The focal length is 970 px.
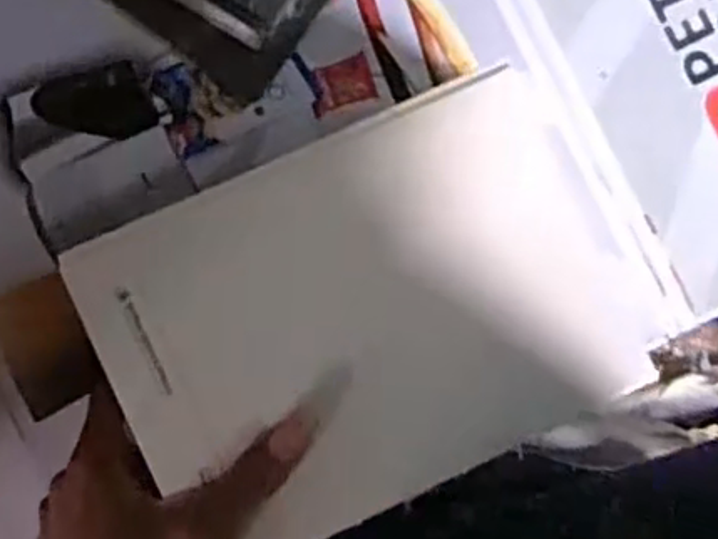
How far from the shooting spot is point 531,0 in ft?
1.641

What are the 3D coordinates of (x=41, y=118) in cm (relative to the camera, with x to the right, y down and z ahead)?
(-15.8, -7.5, 47.5)

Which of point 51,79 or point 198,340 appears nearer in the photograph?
point 198,340

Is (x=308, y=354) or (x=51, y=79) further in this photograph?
(x=51, y=79)

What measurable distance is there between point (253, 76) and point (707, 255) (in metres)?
0.252

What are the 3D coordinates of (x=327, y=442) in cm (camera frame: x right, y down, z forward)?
(-1.4, 7.4, 41.9)

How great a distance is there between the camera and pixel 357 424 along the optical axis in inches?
16.59

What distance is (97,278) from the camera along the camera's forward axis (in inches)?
16.14

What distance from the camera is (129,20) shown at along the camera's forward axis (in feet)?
1.571

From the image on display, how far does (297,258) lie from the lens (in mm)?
422

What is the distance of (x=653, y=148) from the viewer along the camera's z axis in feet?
1.667

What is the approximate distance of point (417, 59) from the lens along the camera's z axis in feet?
1.619

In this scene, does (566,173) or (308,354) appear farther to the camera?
(566,173)

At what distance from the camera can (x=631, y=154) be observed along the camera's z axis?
0.509 meters

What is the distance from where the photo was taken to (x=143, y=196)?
1.590ft

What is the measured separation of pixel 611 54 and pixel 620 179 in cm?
6.5

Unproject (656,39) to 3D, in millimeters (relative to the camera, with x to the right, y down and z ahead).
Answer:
(154, -119, 505)

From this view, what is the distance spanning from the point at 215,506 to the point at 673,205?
27.8 cm

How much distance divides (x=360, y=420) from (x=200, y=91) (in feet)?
0.606

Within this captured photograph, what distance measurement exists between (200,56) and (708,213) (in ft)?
0.902

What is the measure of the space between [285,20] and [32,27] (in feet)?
0.415
